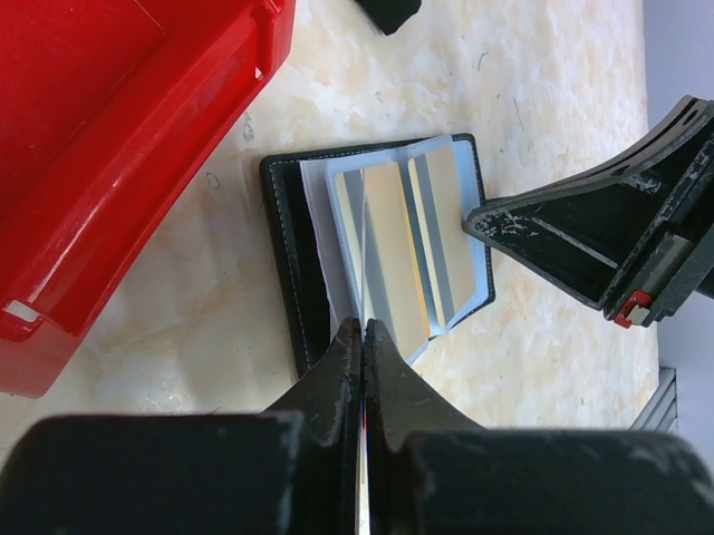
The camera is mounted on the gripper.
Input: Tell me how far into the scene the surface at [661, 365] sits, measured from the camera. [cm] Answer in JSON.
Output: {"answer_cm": 71.5}
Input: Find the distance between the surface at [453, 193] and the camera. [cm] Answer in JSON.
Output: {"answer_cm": 25.6}
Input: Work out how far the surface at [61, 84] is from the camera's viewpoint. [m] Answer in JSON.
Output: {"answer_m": 0.134}
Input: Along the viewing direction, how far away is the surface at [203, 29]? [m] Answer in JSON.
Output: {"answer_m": 0.133}
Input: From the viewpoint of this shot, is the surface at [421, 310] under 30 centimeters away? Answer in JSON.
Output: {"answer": true}
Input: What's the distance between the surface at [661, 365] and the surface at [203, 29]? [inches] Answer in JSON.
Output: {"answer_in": 31.4}
